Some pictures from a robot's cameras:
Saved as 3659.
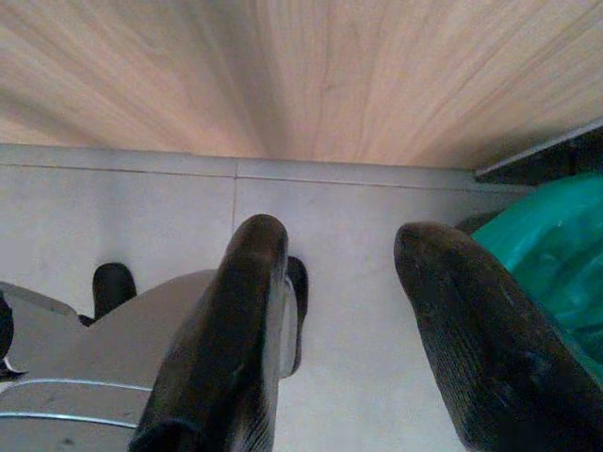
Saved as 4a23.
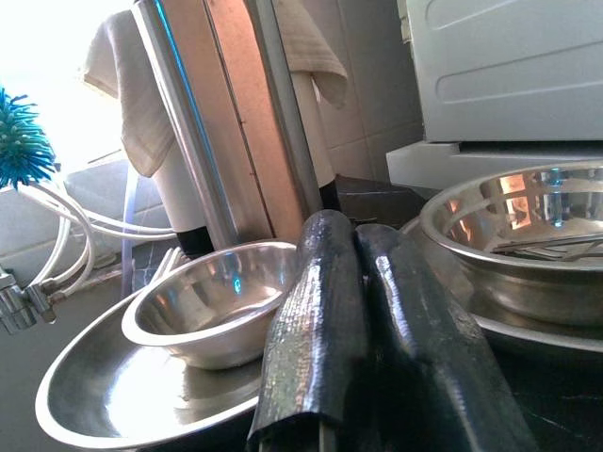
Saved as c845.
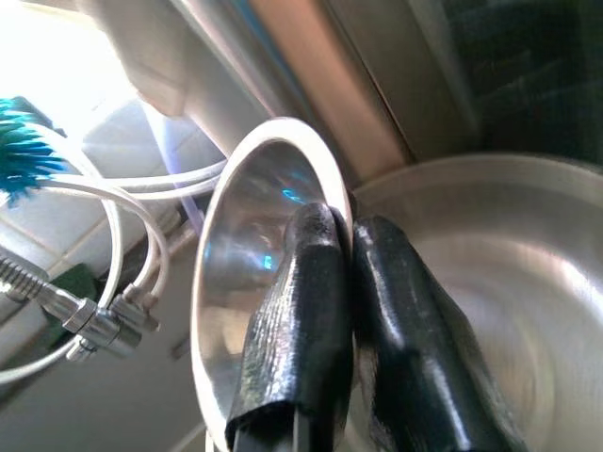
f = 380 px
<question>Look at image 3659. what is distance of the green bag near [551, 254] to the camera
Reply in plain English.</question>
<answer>Looks like 46 centimetres.</answer>
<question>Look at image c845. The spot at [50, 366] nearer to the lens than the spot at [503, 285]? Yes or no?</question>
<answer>No.</answer>
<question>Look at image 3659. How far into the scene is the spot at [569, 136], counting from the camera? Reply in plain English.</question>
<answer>Maybe 38 centimetres.</answer>
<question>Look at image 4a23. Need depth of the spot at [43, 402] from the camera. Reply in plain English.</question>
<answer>About 18 centimetres.</answer>
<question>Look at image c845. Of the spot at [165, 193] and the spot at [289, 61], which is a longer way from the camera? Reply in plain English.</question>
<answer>The spot at [165, 193] is further.</answer>
